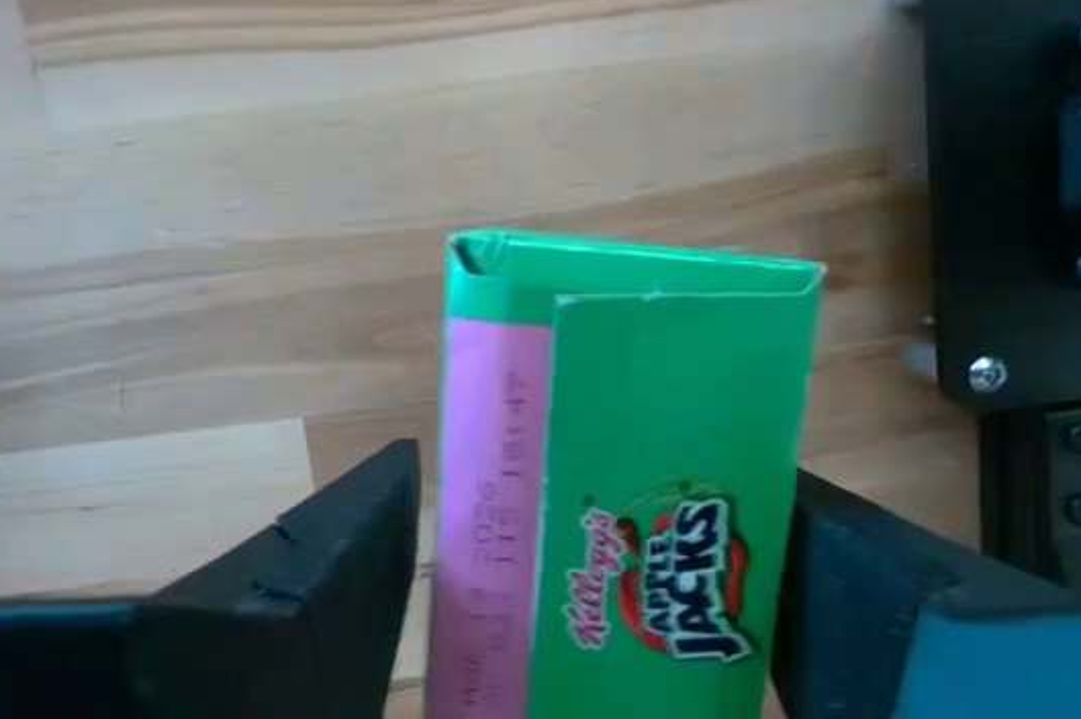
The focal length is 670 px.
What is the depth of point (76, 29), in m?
0.181
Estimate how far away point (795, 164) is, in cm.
18.1
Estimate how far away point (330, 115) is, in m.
0.183
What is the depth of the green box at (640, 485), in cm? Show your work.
Actual size ≈ 3.7 cm
Edge pixels: (442, 473), (793, 495)
Apparent size = √((793 − 442)² + (495 − 473)²) = 352 px
Depth = focal length × actual size / apparent size = 670 × 3.7 / 352 = 7.0 cm
